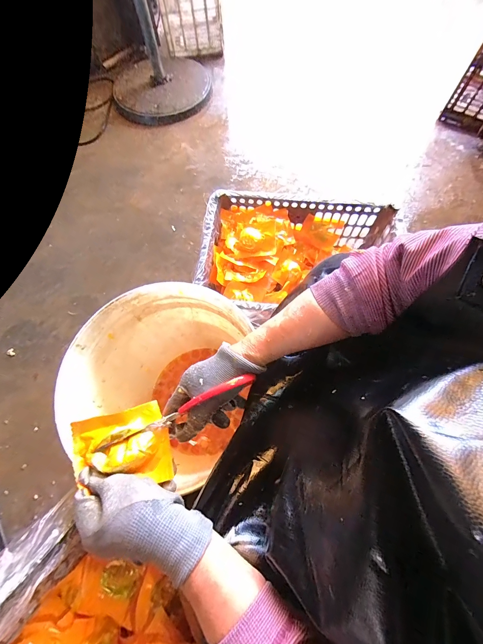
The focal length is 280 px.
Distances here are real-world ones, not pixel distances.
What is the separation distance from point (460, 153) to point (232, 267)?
1.092m

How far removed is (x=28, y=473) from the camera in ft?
2.351

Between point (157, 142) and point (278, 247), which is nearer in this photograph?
point (278, 247)

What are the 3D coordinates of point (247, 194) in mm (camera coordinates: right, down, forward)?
(14, -318, 687)

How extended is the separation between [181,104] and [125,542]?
1.490 meters

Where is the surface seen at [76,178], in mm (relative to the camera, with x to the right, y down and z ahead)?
(-667, -579, 1119)

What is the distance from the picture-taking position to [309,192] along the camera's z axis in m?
0.991

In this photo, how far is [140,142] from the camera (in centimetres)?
118.1

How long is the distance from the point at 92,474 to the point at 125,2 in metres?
1.925

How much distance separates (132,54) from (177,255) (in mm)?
1246

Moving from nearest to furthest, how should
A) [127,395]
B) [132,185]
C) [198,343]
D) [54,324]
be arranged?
1. [127,395]
2. [198,343]
3. [54,324]
4. [132,185]

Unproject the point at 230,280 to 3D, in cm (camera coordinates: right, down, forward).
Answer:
(-2.6, -10.2, 67.0)

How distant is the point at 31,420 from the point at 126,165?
980 millimetres

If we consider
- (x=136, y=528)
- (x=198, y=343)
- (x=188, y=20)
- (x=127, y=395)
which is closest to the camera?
(x=136, y=528)

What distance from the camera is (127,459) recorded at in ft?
0.954

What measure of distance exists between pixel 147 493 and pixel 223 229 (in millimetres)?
605

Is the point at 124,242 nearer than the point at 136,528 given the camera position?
No

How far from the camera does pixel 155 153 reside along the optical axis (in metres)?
1.140

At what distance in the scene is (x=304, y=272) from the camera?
0.723 meters

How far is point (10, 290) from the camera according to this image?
0.893 metres

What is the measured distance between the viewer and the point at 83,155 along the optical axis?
114.3 cm

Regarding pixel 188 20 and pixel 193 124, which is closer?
pixel 193 124

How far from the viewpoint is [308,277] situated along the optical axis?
0.386 metres
